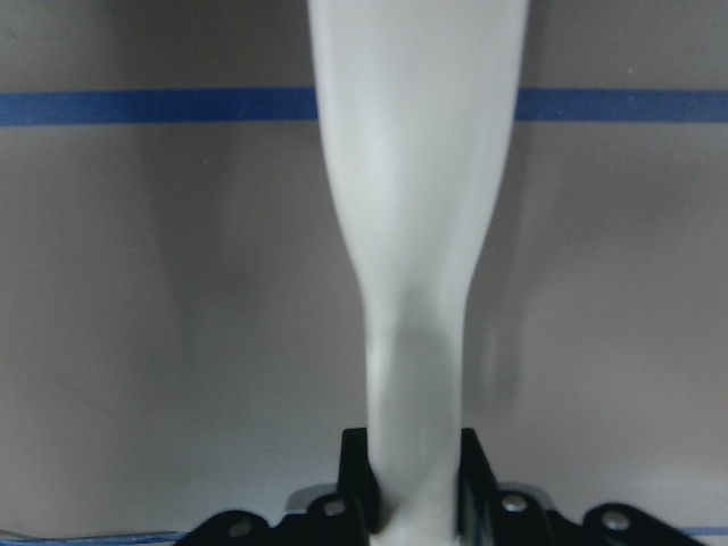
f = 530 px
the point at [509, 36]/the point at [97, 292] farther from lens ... point at [97, 292]
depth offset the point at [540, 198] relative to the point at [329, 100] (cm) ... 4.1
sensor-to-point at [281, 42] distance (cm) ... 14.9
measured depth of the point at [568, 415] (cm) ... 24.3
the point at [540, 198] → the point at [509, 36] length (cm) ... 6.1
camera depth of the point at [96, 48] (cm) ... 14.9
